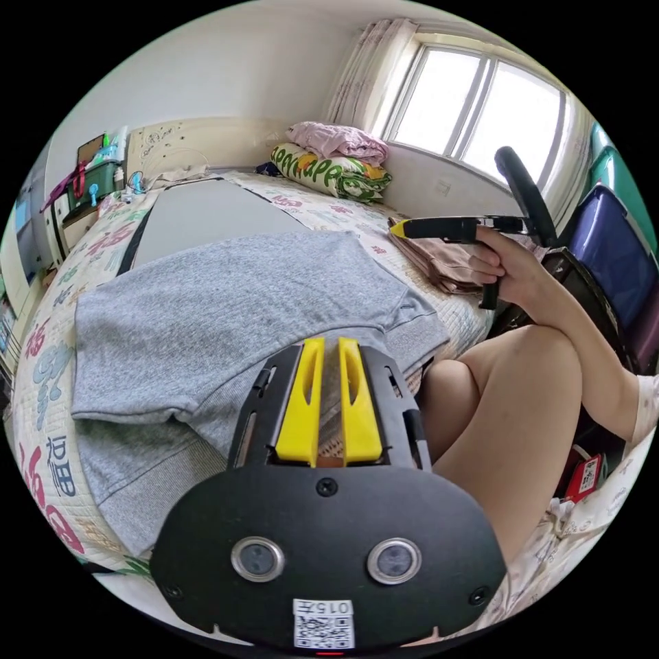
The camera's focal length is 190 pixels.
The spot at pixel <334, 296> and the spot at pixel <350, 235>: which one is nearer to the camera?
=> The spot at pixel <334, 296>
Does the spot at pixel <246, 198> fall at a range of less than 50 in from the camera?
=> Yep
Which one is farther, camera-wise: the spot at pixel <430, 329> or the spot at pixel <186, 354>?
=> The spot at pixel <430, 329>
What is the depth value of the spot at pixel <291, 169>?
=> 50.3 in
